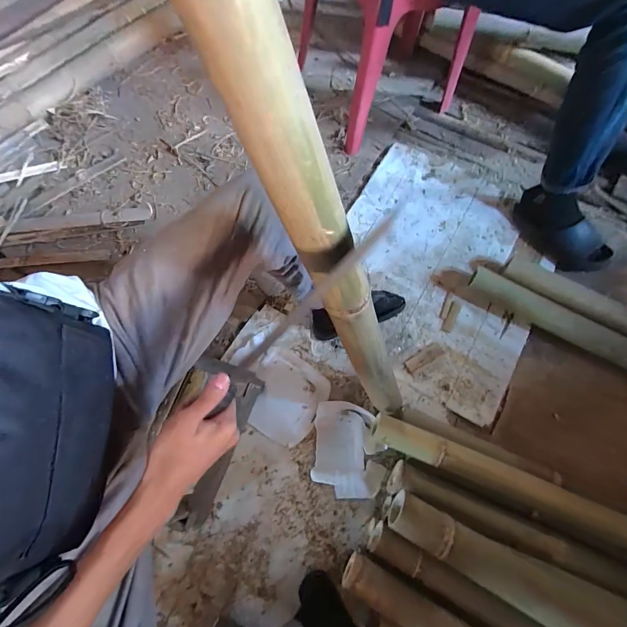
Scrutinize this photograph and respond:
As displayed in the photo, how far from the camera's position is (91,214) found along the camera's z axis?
101.7 centimetres

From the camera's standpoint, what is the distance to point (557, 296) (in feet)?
2.820

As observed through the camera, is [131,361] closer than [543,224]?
Yes

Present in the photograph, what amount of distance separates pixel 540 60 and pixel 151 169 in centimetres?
131.7

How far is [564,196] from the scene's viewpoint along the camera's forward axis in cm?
89.3

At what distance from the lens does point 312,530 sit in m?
0.738

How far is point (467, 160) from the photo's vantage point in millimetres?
1100

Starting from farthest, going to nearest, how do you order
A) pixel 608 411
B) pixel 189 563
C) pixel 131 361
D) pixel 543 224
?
pixel 543 224 → pixel 608 411 → pixel 189 563 → pixel 131 361

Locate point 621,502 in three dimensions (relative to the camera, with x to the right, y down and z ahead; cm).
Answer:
(68.5, 42.1, 73.2)

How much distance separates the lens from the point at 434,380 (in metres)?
0.845

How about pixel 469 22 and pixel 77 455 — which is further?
pixel 469 22

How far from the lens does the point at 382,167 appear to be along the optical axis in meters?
1.084

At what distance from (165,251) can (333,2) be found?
63.77 inches

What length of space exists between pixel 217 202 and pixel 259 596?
79.2cm

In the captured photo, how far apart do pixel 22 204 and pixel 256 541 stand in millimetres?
1189

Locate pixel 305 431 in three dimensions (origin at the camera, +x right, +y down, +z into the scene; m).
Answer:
(-0.021, 0.289, 0.803)

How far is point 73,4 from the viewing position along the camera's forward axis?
1.355m

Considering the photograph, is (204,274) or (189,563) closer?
(204,274)

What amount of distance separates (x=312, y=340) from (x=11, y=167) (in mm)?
1135

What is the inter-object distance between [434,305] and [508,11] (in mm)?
653

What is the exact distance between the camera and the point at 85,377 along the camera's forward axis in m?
0.325

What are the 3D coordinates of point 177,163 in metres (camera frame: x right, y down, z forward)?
(-0.457, -0.505, 1.109)

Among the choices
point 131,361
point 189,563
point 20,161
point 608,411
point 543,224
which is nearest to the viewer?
point 131,361
